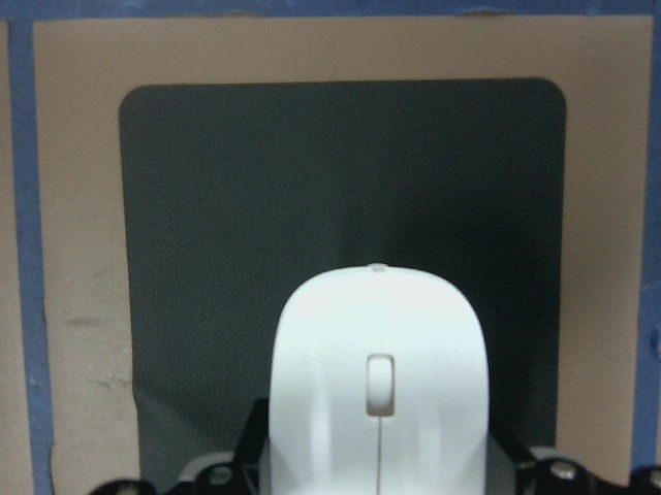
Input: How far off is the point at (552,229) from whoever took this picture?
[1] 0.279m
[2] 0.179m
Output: [2]
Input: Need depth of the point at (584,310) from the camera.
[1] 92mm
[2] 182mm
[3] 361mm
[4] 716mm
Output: [2]
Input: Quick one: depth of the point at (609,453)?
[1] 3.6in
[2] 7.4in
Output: [2]
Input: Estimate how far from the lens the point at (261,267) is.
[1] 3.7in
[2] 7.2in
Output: [2]
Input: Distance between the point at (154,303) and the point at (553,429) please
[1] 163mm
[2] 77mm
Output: [1]
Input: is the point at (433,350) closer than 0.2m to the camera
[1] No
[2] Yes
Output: [2]
